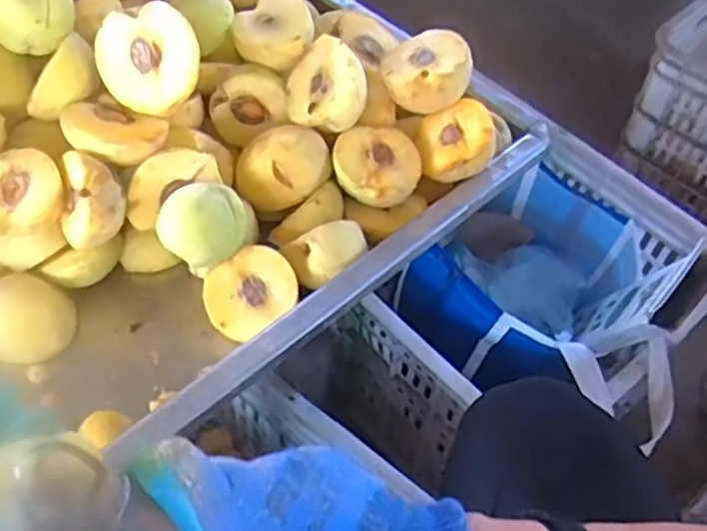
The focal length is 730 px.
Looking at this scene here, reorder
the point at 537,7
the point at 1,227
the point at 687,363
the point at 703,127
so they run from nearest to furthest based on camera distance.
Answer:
the point at 1,227 → the point at 687,363 → the point at 703,127 → the point at 537,7

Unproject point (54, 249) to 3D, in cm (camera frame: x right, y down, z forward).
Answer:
(-22.3, -1.2, 54.5)

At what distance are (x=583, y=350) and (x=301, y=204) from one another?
1.036 ft

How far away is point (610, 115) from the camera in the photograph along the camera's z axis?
1691mm

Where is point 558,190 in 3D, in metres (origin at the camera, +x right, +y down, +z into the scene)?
(0.241, -0.088, 0.856)

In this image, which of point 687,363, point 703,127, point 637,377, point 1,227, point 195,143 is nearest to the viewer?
point 1,227

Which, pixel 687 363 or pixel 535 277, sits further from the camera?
pixel 687 363

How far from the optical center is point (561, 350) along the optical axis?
69.9 cm

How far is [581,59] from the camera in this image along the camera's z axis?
5.475ft

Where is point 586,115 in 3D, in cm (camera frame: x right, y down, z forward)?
(55.9, -36.0, 174.9)

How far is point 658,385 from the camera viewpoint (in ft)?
2.27

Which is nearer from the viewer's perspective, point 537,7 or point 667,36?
point 667,36

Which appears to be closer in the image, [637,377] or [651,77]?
[637,377]

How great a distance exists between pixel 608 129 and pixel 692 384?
0.87 m

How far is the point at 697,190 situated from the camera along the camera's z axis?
1236 mm

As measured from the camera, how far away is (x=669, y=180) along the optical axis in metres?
1.24

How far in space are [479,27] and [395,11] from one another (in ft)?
0.81

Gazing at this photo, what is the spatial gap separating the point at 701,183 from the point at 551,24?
602 millimetres

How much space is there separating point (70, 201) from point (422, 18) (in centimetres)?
142.3

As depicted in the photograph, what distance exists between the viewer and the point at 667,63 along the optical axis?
1131 mm

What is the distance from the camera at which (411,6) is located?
1.78 metres

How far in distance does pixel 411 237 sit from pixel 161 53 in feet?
0.74

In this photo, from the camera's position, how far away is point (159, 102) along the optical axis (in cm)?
53.1
